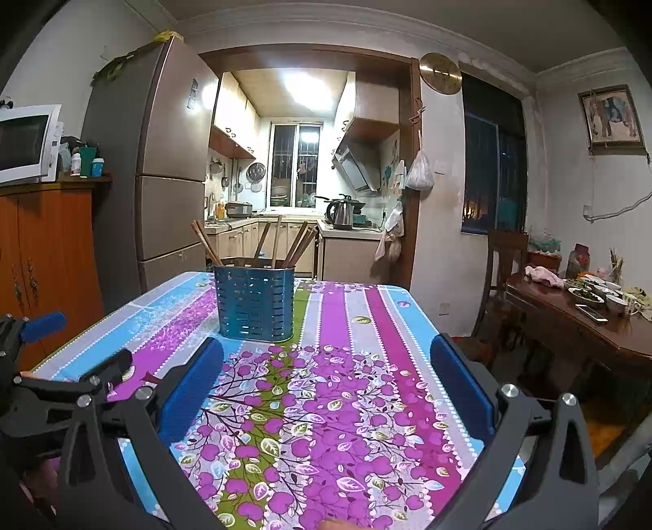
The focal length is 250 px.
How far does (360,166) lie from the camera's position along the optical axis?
2.285 metres

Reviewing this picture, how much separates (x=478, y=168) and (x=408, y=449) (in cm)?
194.6

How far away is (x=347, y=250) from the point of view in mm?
1822

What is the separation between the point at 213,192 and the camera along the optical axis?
8.953ft

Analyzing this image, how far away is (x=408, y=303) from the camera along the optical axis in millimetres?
678

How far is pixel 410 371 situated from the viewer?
0.379m

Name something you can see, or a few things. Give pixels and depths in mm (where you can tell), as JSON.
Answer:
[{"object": "dark wooden table", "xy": [579, 318]}, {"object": "chair", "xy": [505, 261], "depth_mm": 1593}]

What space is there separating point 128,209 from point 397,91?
1945mm

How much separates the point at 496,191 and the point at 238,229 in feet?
7.710

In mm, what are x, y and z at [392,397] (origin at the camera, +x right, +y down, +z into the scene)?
(93, 184, 318)

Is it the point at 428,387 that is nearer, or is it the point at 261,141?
the point at 428,387

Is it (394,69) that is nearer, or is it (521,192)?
(394,69)

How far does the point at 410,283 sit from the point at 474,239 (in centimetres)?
60.5

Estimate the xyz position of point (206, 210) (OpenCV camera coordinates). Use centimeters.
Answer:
(-135.5, -66.3, 252.3)

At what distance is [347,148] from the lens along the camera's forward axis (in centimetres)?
225.6

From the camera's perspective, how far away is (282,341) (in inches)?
17.74

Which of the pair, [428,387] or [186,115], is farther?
[186,115]

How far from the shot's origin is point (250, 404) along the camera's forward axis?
0.288m
